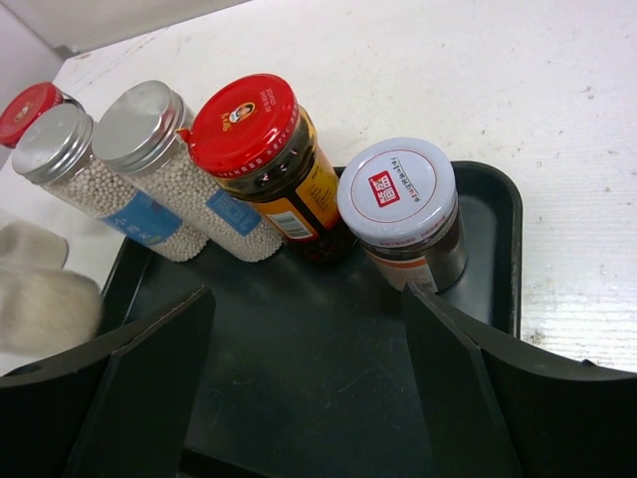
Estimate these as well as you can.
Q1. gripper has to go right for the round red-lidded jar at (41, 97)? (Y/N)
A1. N

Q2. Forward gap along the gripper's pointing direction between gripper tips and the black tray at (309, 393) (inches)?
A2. roughly 0.5 inches

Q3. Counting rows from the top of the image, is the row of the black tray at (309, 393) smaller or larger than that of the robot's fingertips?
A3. larger

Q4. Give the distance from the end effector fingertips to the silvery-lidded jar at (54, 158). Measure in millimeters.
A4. roughly 198 millimeters

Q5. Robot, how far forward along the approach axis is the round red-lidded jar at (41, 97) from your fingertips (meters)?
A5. roughly 0.220 meters

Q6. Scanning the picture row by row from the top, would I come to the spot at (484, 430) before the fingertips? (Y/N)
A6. N

